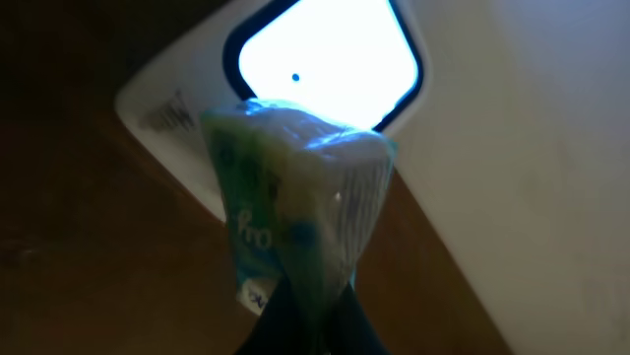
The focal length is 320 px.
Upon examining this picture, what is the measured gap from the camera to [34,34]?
13.4cm

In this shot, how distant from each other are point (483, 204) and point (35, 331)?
30.7cm

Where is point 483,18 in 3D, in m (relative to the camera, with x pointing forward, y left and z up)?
(0.172, -0.093, 0.086)

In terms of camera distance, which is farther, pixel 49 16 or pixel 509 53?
pixel 509 53

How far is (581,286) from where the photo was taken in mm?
294

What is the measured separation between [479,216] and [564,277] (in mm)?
99

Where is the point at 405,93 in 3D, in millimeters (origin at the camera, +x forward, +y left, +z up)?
(172, -50, 45)

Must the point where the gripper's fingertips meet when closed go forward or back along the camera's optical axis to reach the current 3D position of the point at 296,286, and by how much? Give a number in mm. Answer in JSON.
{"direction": "back", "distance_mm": 18}

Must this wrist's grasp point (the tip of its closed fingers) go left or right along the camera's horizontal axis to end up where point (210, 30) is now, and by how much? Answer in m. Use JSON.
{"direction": "left", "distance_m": 0.038}

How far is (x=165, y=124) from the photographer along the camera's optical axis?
0.14 m

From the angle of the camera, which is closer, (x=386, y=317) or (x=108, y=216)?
(x=108, y=216)

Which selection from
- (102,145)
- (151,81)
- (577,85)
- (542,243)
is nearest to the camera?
(151,81)

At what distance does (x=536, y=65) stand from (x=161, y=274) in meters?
0.23

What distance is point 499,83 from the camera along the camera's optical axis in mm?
194

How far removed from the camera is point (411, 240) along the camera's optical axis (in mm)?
313

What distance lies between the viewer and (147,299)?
0.16 m

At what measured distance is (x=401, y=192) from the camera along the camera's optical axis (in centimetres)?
30.1

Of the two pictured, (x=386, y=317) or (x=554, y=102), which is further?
(x=386, y=317)

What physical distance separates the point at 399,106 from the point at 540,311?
13.44 inches

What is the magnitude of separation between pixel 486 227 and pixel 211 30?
29.2 cm

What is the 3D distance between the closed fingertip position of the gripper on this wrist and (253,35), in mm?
100

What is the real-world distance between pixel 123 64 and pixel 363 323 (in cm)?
15.9

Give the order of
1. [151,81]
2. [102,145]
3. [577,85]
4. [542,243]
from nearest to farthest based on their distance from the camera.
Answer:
1. [151,81]
2. [102,145]
3. [577,85]
4. [542,243]

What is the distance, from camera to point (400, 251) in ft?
0.99

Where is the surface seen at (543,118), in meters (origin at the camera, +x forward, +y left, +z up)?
(0.196, -0.143, 0.036)

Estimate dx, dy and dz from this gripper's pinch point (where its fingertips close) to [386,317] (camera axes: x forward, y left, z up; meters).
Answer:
(0.190, -0.067, -0.091)

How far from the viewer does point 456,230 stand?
1.085 ft
